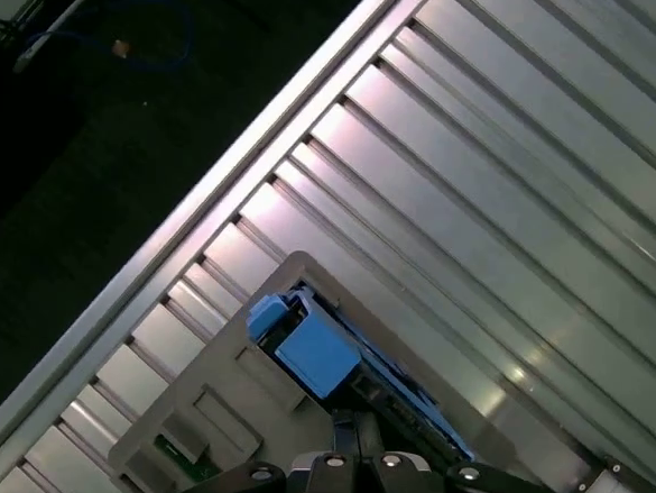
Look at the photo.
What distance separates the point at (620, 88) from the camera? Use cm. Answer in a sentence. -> Looking through the camera, the point at (620, 88) is about 33.0 centimeters away.
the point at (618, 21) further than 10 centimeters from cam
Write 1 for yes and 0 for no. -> 1
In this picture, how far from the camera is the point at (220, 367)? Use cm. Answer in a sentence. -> The distance between the lens and the point at (220, 367) is 31.6 centimeters.
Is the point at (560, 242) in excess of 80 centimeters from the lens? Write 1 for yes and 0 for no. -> 0
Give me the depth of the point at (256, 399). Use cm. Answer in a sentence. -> The range from the camera to the point at (256, 399) is 31.4 centimeters.
